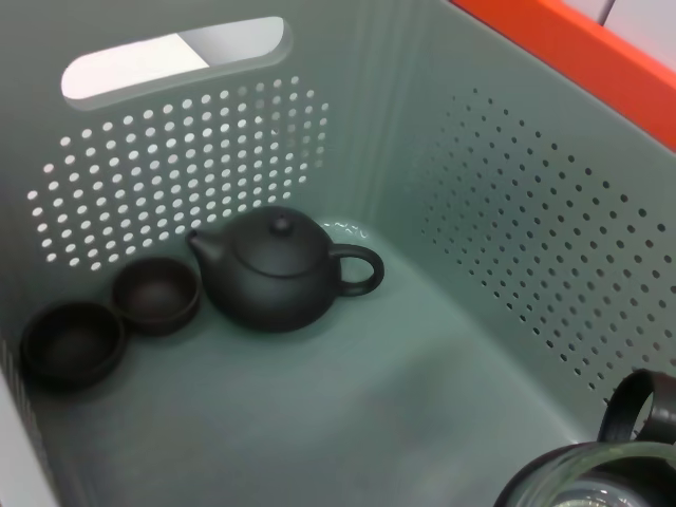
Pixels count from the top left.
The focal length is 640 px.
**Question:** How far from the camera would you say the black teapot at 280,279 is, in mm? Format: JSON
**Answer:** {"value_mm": 352}

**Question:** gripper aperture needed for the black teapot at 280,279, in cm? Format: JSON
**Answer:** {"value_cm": 8.7}

